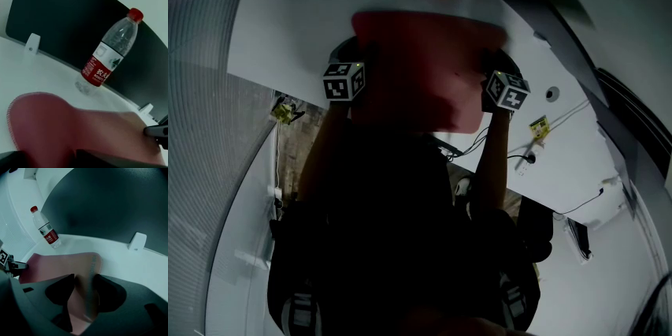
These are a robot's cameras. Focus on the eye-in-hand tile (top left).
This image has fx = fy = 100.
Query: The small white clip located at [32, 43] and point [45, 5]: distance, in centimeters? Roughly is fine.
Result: My estimate is 12 centimeters.
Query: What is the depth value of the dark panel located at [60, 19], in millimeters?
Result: Roughly 272 millimeters.
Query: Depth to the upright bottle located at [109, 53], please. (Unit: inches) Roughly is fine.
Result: 9 inches or so.
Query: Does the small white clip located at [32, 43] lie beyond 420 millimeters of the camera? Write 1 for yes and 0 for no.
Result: 0
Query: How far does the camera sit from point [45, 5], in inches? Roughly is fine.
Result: The depth is 10 inches.
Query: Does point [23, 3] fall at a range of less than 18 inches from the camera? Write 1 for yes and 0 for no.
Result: 1
